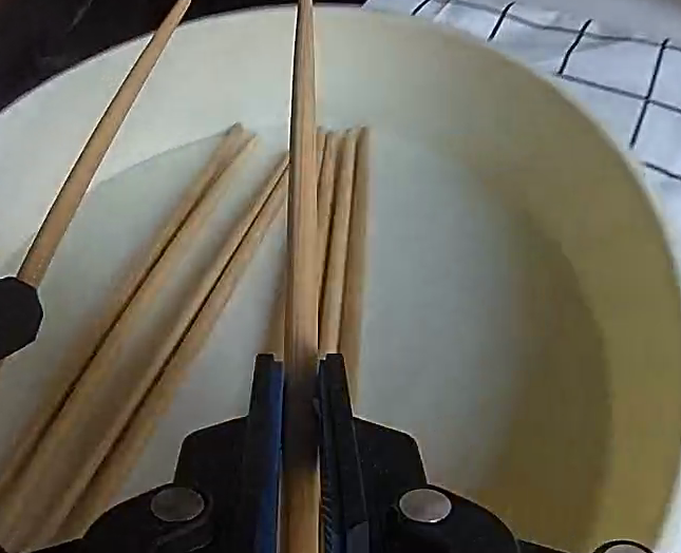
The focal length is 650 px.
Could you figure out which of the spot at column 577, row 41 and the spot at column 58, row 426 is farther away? spot at column 577, row 41
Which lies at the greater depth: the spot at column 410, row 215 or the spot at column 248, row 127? spot at column 248, row 127
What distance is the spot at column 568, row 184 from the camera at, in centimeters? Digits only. 20.3
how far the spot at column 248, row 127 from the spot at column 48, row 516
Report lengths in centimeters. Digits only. 18.6
